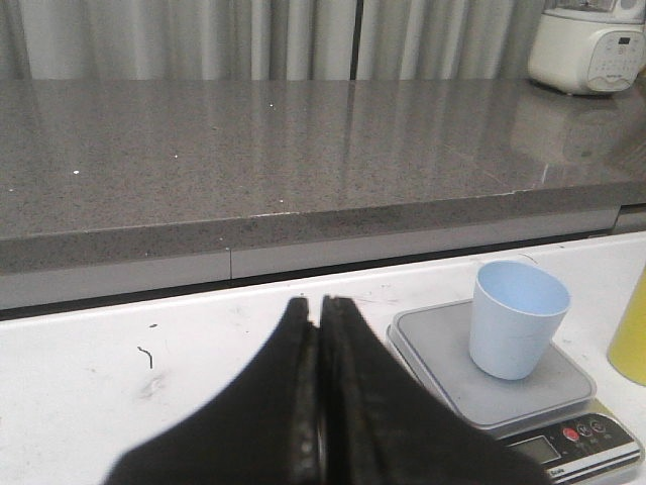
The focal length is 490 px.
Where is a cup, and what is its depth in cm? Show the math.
Location: (517, 320)
Endpoints: (481, 368), (536, 266)
Size in pixels = sqrt((536 - 481)**2 + (368 - 266)**2) = 116 px
Physical size ~ 10.2 cm
Distance from the camera = focal length * physical size / size in pixels = 490 * 10.2 / 116 = 43.1 cm
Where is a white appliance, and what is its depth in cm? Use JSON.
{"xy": [588, 51], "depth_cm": 110.3}
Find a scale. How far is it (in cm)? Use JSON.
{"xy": [546, 414], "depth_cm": 41.2}
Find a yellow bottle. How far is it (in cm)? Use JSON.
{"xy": [627, 353], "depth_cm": 50.0}
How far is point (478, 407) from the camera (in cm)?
40.8
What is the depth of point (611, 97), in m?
1.191
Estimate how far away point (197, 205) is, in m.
0.566
